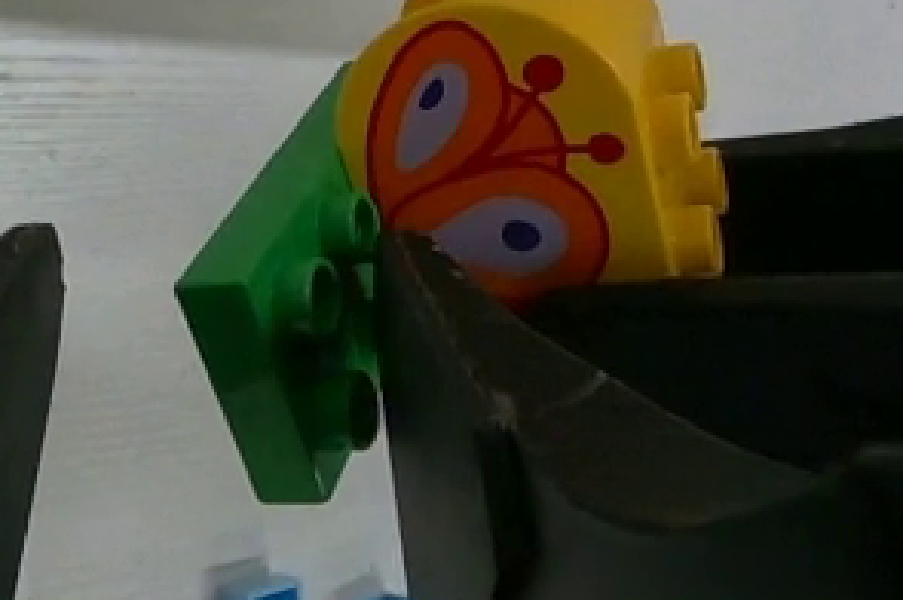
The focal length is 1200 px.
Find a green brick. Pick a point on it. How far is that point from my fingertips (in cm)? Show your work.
Where the fingertips would meet: at (232, 255), depth ≈ 14.9 cm
Green brick: at (280, 322), depth ≈ 13.3 cm
Forward = object depth - fingertip depth = 13.3 - 14.9 = -1.6 cm
Right of the fingertips ≈ 0.6 cm
Down from the fingertips ≈ 0.6 cm
Total distance = sqrt(forward^2 + right^2 + down^2) = sqrt((-1.6)^2 + 0.6^2 + 0.6^2) = 1.8 cm
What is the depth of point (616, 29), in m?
0.144
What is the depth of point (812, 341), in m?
0.137
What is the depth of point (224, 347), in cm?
13.2
